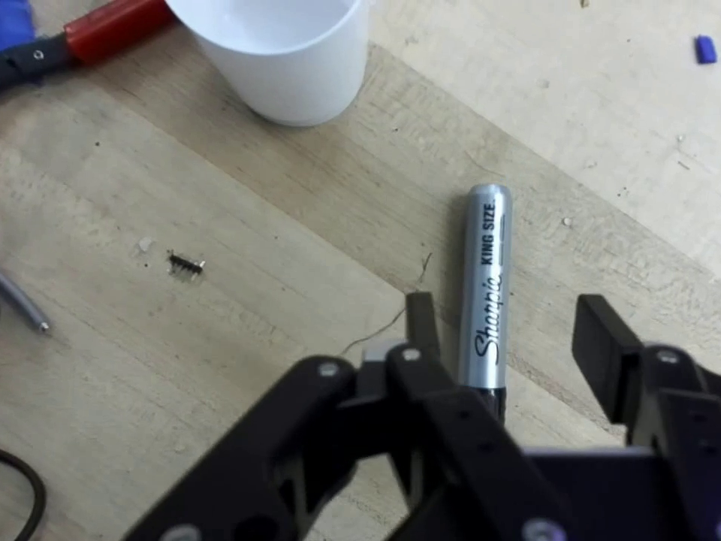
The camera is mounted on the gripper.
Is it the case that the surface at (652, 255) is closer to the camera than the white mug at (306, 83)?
no
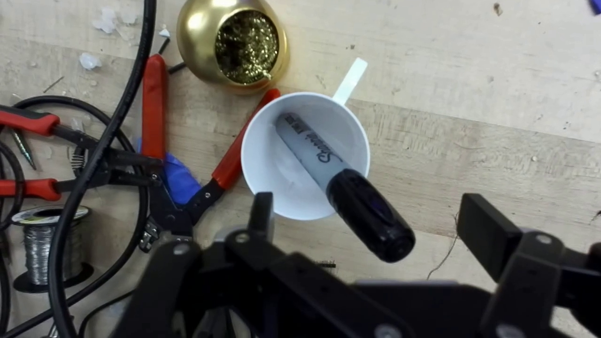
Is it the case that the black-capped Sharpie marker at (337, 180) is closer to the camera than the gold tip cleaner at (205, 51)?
yes
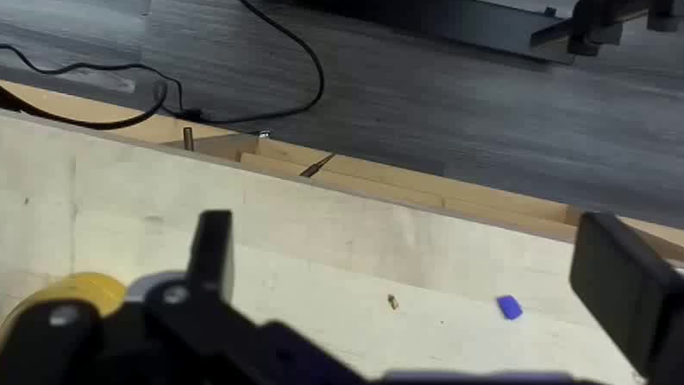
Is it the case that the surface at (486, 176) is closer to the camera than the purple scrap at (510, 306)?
no
